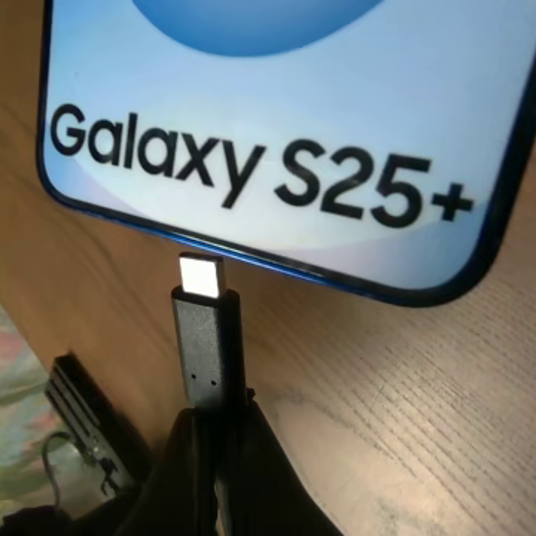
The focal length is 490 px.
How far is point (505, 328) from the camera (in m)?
0.26
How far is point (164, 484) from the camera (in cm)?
6.5
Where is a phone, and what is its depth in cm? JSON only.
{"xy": [298, 133], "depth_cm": 6.3}
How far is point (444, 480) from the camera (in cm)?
29.2
